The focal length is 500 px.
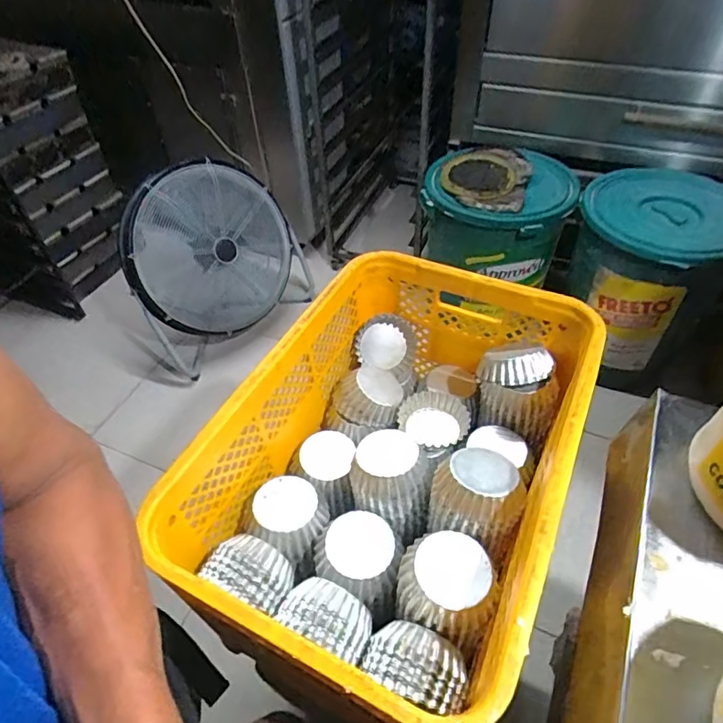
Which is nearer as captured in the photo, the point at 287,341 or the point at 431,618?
the point at 431,618

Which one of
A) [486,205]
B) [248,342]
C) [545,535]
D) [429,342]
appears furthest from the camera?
[248,342]

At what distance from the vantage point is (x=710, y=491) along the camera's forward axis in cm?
45.6

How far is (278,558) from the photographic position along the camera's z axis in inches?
21.65

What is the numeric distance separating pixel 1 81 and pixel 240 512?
187.2cm

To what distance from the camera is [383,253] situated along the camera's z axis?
745 mm

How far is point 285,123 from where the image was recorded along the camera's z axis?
5.857 feet

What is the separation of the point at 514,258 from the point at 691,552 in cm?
119.4

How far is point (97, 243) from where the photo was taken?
2.025 metres

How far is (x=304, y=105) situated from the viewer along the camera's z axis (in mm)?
1690

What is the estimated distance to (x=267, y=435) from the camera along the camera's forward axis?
2.040ft

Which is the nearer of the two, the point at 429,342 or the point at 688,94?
the point at 429,342

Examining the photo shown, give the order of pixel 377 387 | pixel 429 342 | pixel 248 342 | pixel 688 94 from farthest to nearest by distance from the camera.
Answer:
pixel 688 94
pixel 248 342
pixel 429 342
pixel 377 387

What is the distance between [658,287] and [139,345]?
1704 mm

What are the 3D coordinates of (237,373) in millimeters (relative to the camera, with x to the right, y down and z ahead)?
(-446, 42, 1784)

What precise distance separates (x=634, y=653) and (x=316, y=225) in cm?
188.6

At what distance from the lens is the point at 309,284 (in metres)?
2.045

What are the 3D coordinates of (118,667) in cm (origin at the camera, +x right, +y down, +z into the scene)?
(-12.3, 15.4, 25.0)

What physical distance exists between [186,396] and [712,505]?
156.0 cm

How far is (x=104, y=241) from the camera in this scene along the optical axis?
2.047 meters

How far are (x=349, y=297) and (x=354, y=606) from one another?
41.7 centimetres

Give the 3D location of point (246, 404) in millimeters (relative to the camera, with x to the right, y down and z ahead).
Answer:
(-131, 49, 566)
